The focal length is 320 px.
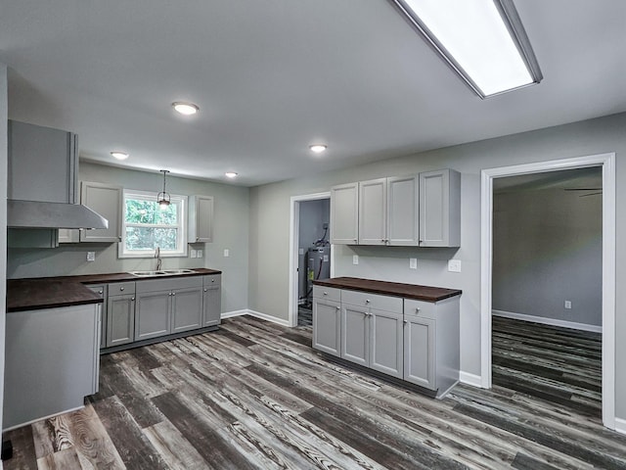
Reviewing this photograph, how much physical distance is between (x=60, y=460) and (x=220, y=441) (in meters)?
0.97

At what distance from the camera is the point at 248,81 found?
2.06m

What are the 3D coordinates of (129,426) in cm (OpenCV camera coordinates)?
(-137, 143, 241)

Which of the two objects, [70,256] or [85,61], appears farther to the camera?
[70,256]

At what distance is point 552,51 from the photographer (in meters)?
1.69

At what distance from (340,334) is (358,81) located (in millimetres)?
2618

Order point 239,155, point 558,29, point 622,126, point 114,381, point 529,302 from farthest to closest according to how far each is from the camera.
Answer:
point 529,302 → point 239,155 → point 114,381 → point 622,126 → point 558,29

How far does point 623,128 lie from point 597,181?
3218 millimetres

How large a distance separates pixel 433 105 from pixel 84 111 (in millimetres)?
2714

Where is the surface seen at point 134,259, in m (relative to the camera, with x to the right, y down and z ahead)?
(-2.61, 0.37, 4.73)

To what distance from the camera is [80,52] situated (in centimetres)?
176

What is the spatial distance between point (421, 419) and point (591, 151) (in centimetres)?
254

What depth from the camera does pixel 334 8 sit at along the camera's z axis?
4.58 feet

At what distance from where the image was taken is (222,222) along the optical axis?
5.70m

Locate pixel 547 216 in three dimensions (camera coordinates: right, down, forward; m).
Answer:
(4.09, -0.32, 5.65)

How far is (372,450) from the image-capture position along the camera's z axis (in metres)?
2.16

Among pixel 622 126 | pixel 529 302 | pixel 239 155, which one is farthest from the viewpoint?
pixel 529 302

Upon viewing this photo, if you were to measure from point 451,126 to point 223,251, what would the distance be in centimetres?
422

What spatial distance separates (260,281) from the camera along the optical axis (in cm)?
580

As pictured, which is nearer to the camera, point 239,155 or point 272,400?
point 272,400

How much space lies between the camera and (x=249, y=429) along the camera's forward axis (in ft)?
7.84

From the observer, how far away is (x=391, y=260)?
3887 millimetres
